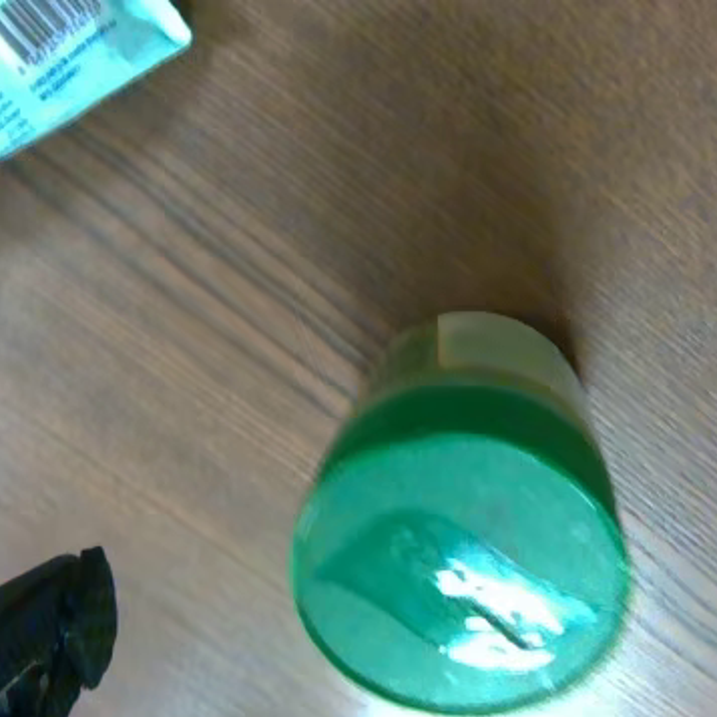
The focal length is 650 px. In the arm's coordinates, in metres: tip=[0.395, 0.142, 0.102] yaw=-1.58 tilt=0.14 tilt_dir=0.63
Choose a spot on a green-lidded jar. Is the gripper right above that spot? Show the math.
Green-lidded jar: at (458, 555)
Where the gripper would land: (427, 509)
Gap right in the picture ~ 0.006 m
Gap up in the picture ~ -0.009 m
Picture right, in the arm's axes = (cos(yaw), sin(yaw)) = (cos(-1.58), sin(-1.58)) = (-0.009, -1.000)
Picture up, in the arm's axes = (-sin(yaw), cos(yaw)) = (1.000, -0.009)
Move = gap right * picture right + gap up * picture up = 0.006 * (-0.009, -1.000) + (-0.009) * (1.000, -0.009) = (-0.009, -0.006) m
Target = tip + move = (0.395, 0.142) + (-0.009, -0.006) = (0.386, 0.136) m
Distance to move = sqrt((-0.009)**2 + (-0.006)**2) = 0.011 m
Lined up (within 0.02 m)? 0.011 < 0.02, so yes
